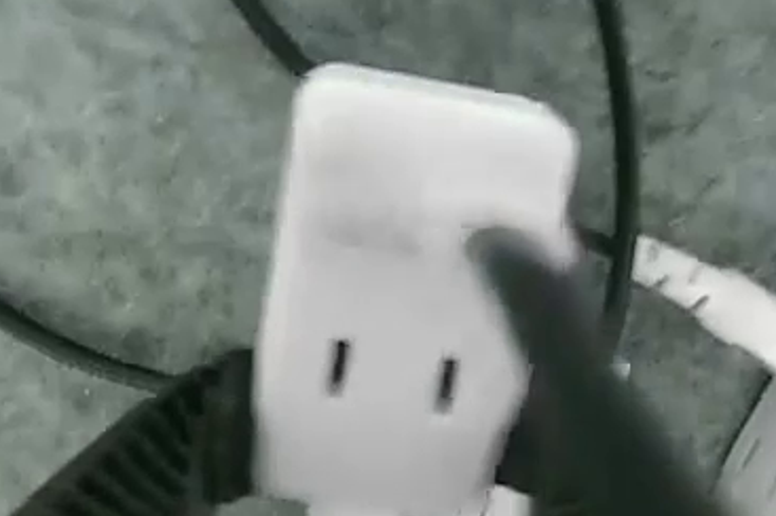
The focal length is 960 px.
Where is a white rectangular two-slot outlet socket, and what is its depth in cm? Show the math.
Pixel: (390, 366)
Endpoints: (384, 512), (446, 83)
Apparent span = sqrt((446 - 384)^2 + (512 - 83)^2) = 433 px
Physical span ≈ 5.3 cm
Depth = focal length * physical span / apparent span = 960 * 5.3 / 433 = 11.8 cm
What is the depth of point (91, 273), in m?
0.171
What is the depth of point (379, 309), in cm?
11.0
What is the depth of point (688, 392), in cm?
17.9
